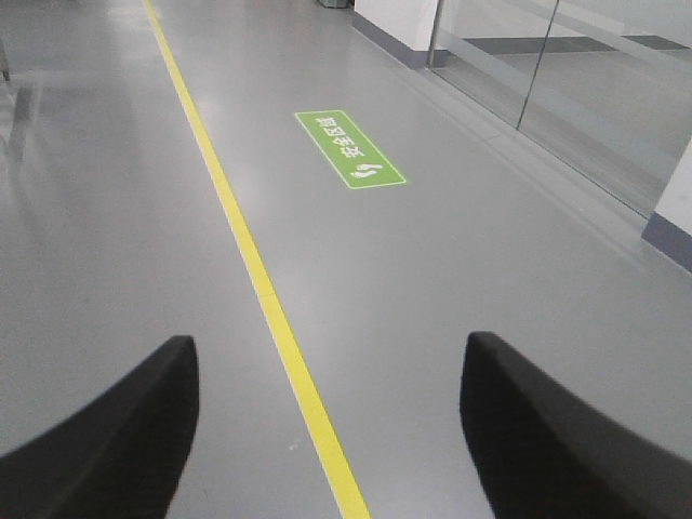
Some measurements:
depth of point column 442, row 367
(in m) Reply in plain English.
=> Its depth is about 1.40 m.
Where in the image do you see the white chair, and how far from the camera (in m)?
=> I can't find the white chair in this picture.
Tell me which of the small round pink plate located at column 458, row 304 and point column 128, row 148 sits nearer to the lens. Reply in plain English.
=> I can't answer that: there isn't a small round pink plate in the photo.
